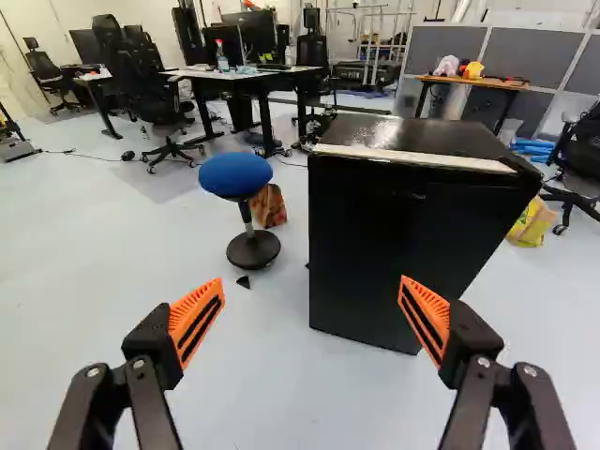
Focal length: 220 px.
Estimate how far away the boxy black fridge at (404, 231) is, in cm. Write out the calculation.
Real size ≈ 53.8 cm
Opposite edges: (307, 160), (472, 282)
Size in pixels = √((472 − 307)² + (282 − 160)²) = 205 px
Distance = focal length × real size ÷ size in pixels = 220 × 53.8 ÷ 205 = 57.7 cm
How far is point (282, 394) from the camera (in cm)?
82.5
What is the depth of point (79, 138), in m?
3.253
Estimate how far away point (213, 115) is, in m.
3.784
